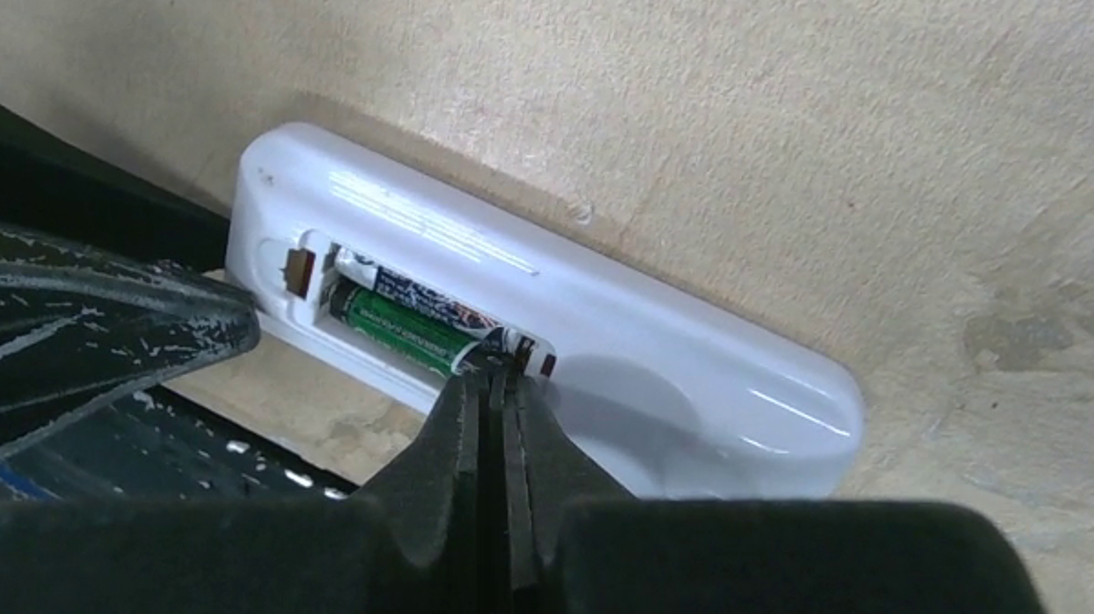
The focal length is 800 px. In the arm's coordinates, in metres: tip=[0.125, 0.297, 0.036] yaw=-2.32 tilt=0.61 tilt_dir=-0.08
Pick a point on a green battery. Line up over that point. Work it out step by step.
Green battery: at (428, 340)
Going straight down, the gripper lands at: (543, 325)
Error right in the image ≈ -0.017 m
Error up in the image ≈ 0.002 m
Image right, in the arm's axes = (cos(yaw), sin(yaw)) = (cos(-2.32), sin(-2.32)) = (-0.681, -0.732)
Image up, in the arm's axes = (-sin(yaw), cos(yaw)) = (0.732, -0.681)
Move = error right × image right + error up × image up = -0.017 × (-0.681, -0.732) + 0.002 × (0.732, -0.681) = (0.013, 0.011) m
Goal = tip + move = (0.125, 0.297) + (0.013, 0.011) = (0.138, 0.308) m
Length of the move = √(0.013² + 0.011²) = 0.017 m
Lined up before the move (within 0.02 m)? 0.017 < 0.02, so yes
